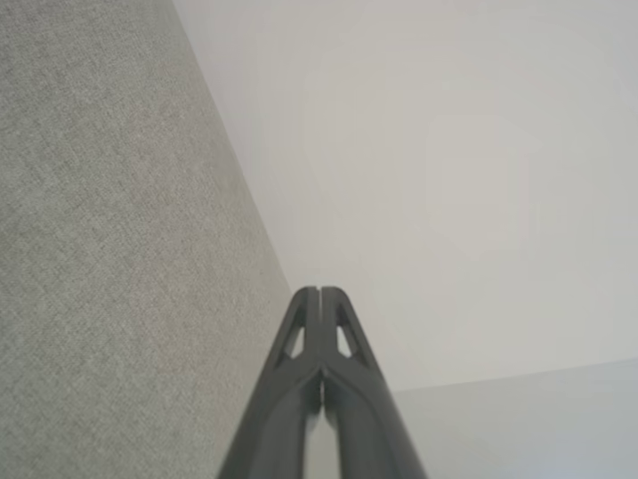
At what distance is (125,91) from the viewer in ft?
0.852

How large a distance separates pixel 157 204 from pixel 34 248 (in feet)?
0.307

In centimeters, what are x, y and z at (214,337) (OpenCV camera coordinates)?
(-6.9, 6.6, 29.4)

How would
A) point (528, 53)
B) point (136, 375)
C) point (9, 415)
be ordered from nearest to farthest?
point (9, 415)
point (136, 375)
point (528, 53)

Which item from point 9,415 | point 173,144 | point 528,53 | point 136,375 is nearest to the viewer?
point 9,415

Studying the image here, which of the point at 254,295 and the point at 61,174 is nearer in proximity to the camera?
the point at 61,174

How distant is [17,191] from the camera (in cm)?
17.3

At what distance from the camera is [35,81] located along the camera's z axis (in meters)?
0.192

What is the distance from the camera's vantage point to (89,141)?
0.218m

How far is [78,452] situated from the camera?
0.587 feet

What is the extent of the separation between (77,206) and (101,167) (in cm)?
3.0

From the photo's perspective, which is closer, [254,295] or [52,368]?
[52,368]

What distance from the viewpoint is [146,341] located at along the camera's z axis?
227mm

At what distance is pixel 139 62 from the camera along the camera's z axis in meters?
0.282

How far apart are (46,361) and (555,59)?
1.686ft

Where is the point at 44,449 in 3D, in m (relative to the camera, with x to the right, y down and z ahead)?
(-0.104, 0.079, 0.165)

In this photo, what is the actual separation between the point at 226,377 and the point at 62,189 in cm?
16.2

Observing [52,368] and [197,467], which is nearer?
[52,368]

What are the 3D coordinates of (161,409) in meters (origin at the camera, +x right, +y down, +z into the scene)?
(-0.081, 0.088, 0.228)

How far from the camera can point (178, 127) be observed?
0.321m

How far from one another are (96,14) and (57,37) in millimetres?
47

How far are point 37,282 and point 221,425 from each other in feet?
0.501

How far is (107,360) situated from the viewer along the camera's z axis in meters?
0.201
